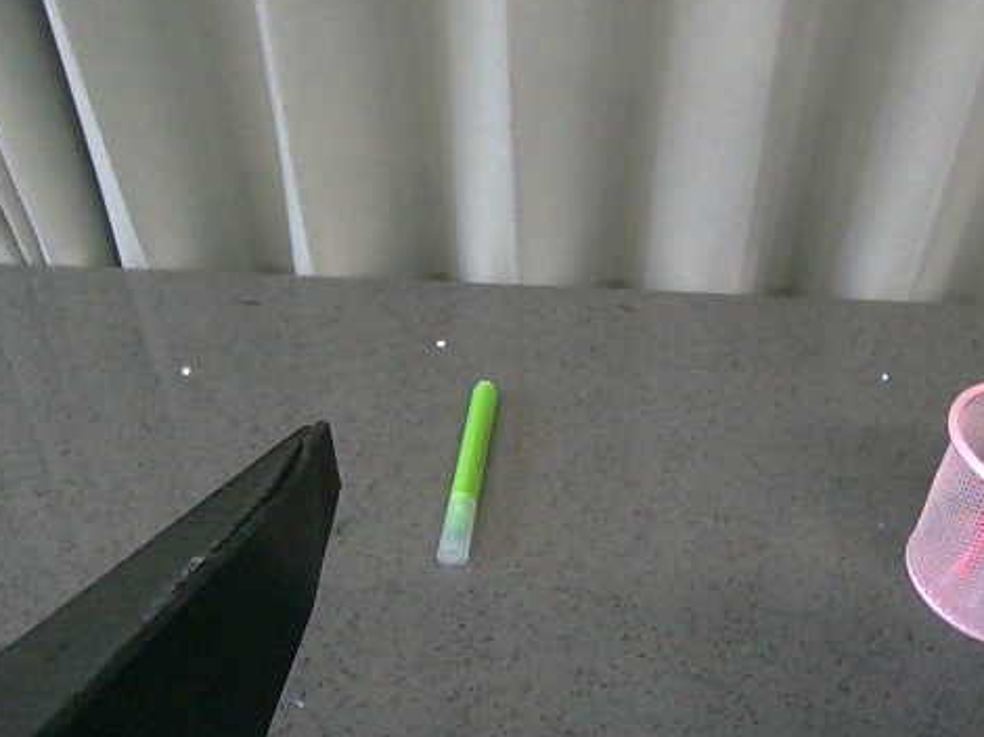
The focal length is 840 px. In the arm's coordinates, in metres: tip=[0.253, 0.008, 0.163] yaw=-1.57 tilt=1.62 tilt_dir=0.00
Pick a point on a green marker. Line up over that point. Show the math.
Green marker: at (453, 553)
Going straight down, the gripper lands: below the picture
Offset right in the picture: about -0.071 m
Offset up in the picture: about 0.238 m
Picture right, in the arm's axes = (cos(yaw), sin(yaw)) = (cos(-1.57), sin(-1.57)) = (0.001, -1.000)
Picture up, in the arm's axes = (-sin(yaw), cos(yaw)) = (1.000, 0.001)
Move = offset right * picture right + offset up * picture up = -0.071 * (0.001, -1.000) + 0.238 * (1.000, 0.001) = (0.238, 0.071) m
Target = tip + move = (0.253, 0.008) + (0.238, 0.071) = (0.491, 0.079) m
Distance to move = sqrt(0.238^2 + 0.071^2) = 0.248 m
Already lined up (within 0.02 m)? 0.248 >= 0.02, so no
